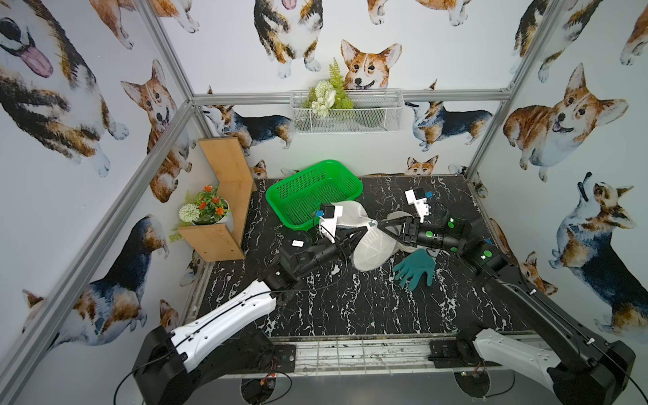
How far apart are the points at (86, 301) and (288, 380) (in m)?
0.50
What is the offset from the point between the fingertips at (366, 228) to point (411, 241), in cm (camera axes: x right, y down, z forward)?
9.6, 2.0, -8.8
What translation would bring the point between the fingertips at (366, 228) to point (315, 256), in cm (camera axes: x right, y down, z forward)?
-12.5, 5.7, -7.3
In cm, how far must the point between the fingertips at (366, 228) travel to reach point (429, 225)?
15.7
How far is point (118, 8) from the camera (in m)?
0.65
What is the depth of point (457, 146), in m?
1.15
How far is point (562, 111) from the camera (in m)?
0.77
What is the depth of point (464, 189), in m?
1.20
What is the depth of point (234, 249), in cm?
91.5
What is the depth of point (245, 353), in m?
0.60
